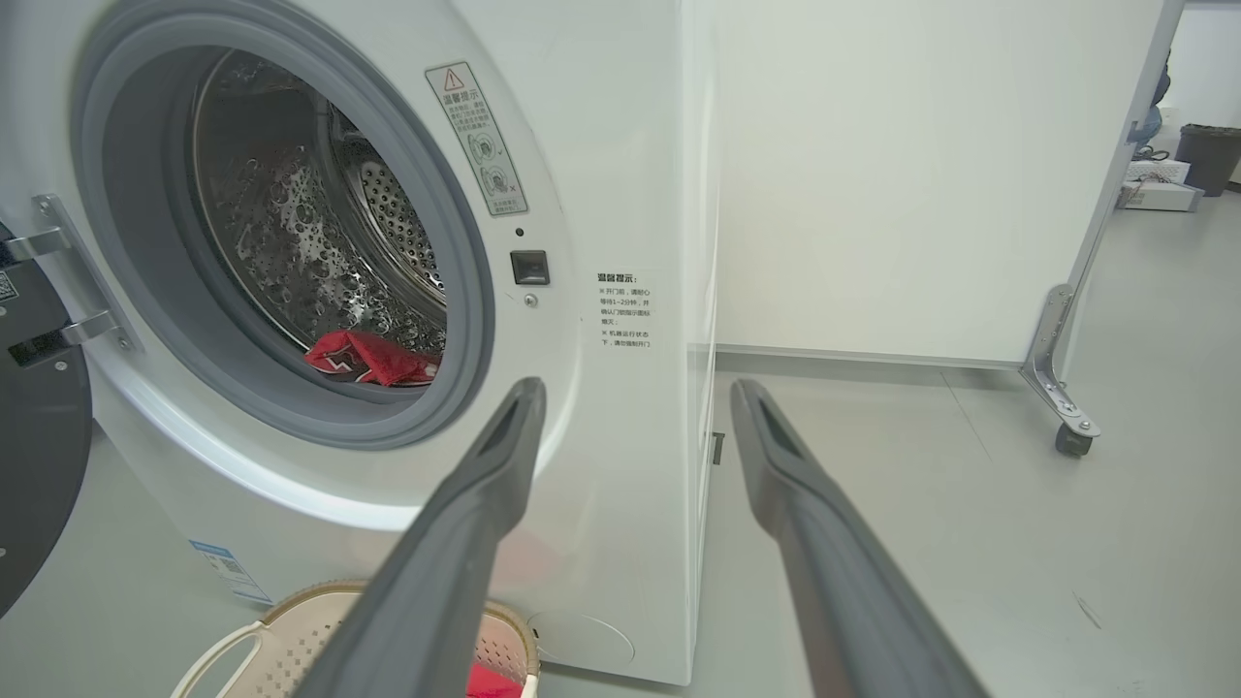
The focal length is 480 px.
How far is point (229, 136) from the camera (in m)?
0.429
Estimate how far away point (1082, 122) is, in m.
0.619
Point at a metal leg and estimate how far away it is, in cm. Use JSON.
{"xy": [1079, 429], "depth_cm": 68.5}
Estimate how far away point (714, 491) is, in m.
0.680
